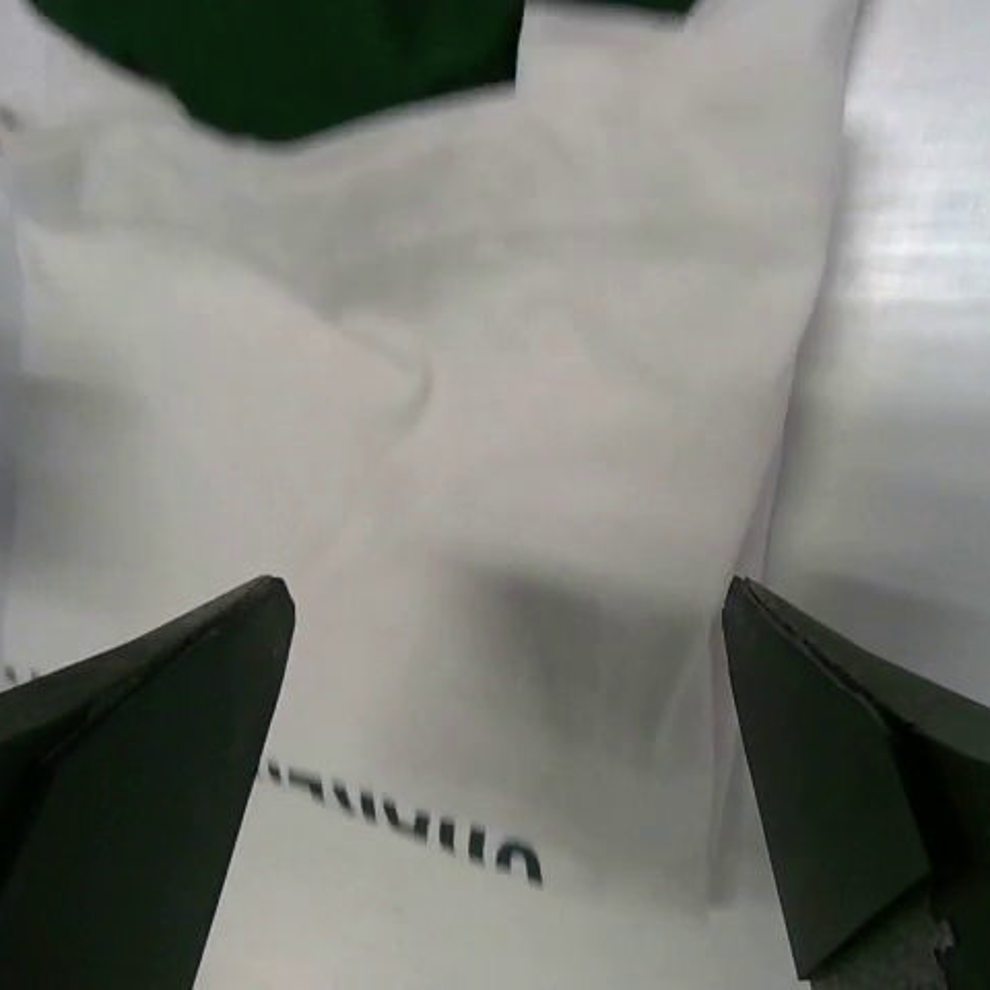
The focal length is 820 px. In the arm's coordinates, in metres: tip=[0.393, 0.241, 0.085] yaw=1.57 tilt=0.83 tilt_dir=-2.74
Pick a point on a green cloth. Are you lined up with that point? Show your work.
Green cloth: pixel (273, 71)
Spot straight below the gripper: (623, 526)
Error right in the image: about -0.102 m
Error up in the image: about 0.122 m
Image right, in the arm's axes = (cos(yaw), sin(yaw)) = (cos(1.57), sin(1.57)) = (0.001, 1.000)
Image up, in the arm's axes = (-sin(yaw), cos(yaw)) = (-1.000, 0.001)
Move = error right * image right + error up * image up = -0.102 * (0.001, 1.000) + 0.122 * (-1.000, 0.001) = (-0.122, -0.102) m
Target = tip + move = (0.393, 0.241) + (-0.122, -0.102) = (0.271, 0.139) m
Length of the move = sqrt((-0.122)^2 + (-0.102)^2) = 0.159 m
Lined up (within 0.02 m)? 0.159 >= 0.02, so no
